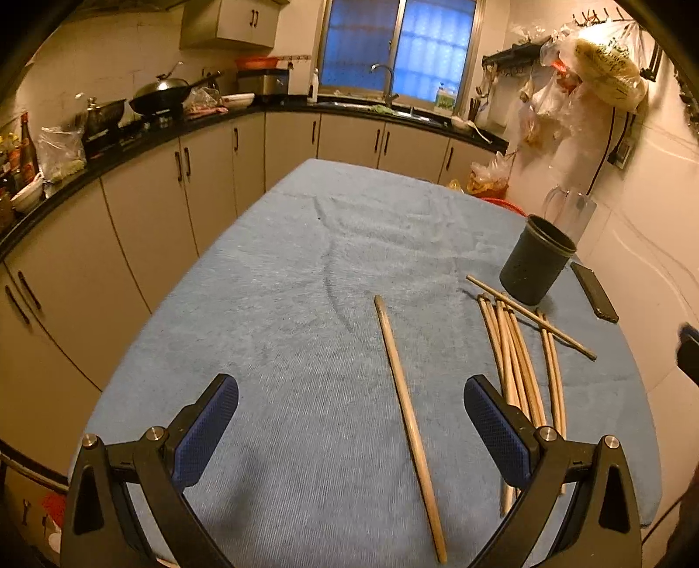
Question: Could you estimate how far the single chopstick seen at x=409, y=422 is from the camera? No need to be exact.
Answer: Roughly 177 millimetres.

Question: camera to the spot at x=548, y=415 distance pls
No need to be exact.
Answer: Roughly 193 millimetres.

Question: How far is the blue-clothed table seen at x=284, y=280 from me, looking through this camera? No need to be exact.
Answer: Roughly 272 millimetres.

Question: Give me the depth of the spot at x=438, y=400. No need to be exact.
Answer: Roughly 199 millimetres.

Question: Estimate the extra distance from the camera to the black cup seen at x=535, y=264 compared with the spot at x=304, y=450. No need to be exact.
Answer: Roughly 115 millimetres.

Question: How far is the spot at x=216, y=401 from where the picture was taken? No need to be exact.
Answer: Roughly 87 millimetres.

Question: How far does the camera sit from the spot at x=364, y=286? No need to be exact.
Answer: Roughly 283 millimetres.

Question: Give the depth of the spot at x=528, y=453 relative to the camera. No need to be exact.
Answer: Roughly 56 millimetres.

